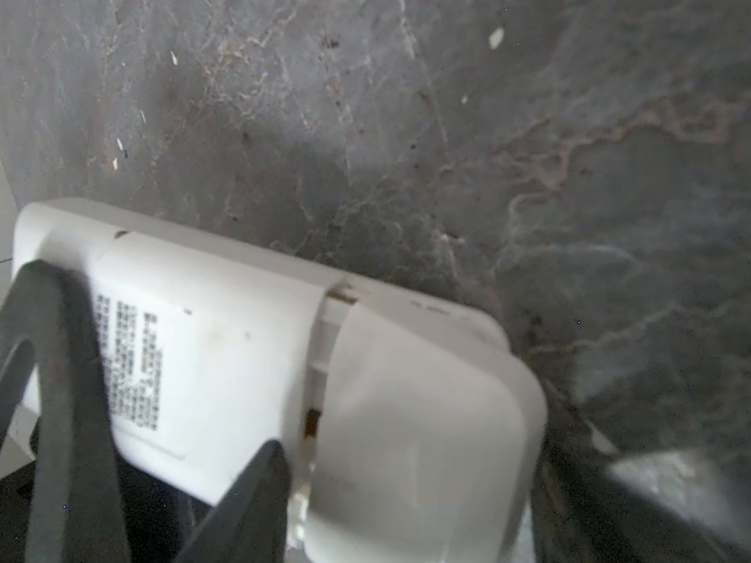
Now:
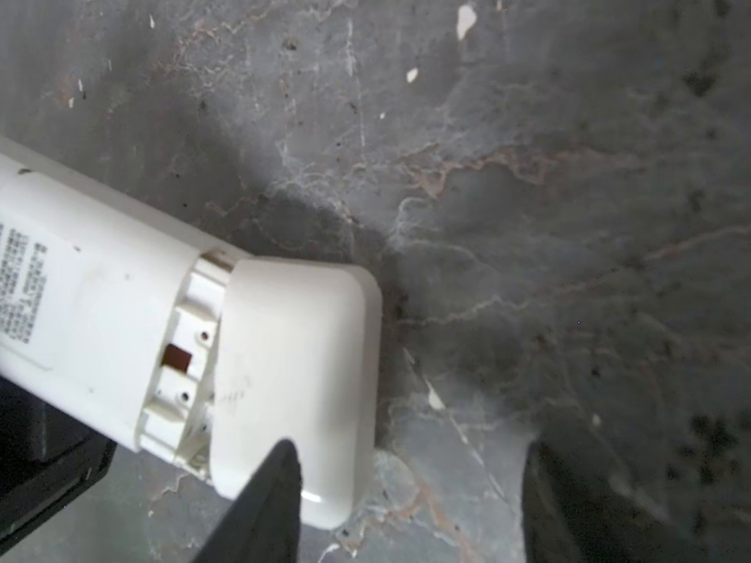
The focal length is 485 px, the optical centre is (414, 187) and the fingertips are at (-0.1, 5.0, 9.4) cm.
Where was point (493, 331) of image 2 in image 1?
[677, 350]
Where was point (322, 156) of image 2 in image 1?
[395, 166]
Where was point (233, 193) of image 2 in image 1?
[299, 228]
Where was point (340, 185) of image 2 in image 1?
[425, 196]
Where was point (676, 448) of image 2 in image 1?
out of view
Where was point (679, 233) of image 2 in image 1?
out of view
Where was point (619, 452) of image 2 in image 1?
out of view
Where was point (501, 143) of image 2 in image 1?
[646, 97]
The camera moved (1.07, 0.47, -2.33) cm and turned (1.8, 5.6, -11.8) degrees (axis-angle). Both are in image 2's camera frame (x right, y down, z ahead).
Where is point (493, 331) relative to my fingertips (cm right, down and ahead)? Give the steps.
In image 1: (677, 350)
Lens distortion: small
With the camera's turn undone = (677, 350) rotated by (-1.8, -5.6, 11.8) degrees = (583, 404)
Disparity in x = 583 - 493 = 90 px
Pixels from centre = 583 - 414 = 169 px
Depth = (focal length * move right - pixels from centre * move ahead) / disparity = (485 * 1.07 - 169 * (-2.33)) / 90 = (518.95 - (-393.77)) / 90 = 912.72 / 90 = 10.1 cm
Right of the camera ≈ 1.7 cm
Down from the camera ≈ 2.8 cm
From the fingertips = (right, down, depth) - fingertips = (1.7, 2.8, 10.1) - (-0.1, 5.0, 9.4) = (1.8, -2.2, 0.7) cm
Between the fingers? no
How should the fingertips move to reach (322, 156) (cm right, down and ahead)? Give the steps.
In image 1: (395, 166)
Lens distortion: small
With the camera's turn undone = (395, 166) rotated by (-1.8, -5.6, 11.8) degrees = (351, 173)
Disparity in x = 351 - 322 = 29 px
Pixels from centre = 351 - 414 = -63 px
Depth = (focal length * move right - pixels from centre * move ahead) / disparity = (485 * 1.07 - (-63) * (-2.33)) / 29 = (518.95 - 146.79) / 29 = 372.16 / 29 = 12.8 cm
Right of the camera = (x - centre x) * depth / focal length = (322 - 414) * 12.8 / 485 = -2.4 cm
Down from the camera = (y - centre y) * depth / focal length = (156 - 187) * 12.8 / 485 = -0.8 cm
From the fingertips = (right, down, depth) - fingertips = (-2.4, -0.8, 12.8) - (-0.1, 5.0, 9.4) = (-2.3, -5.8, 3.4) cm
Between the fingers? no
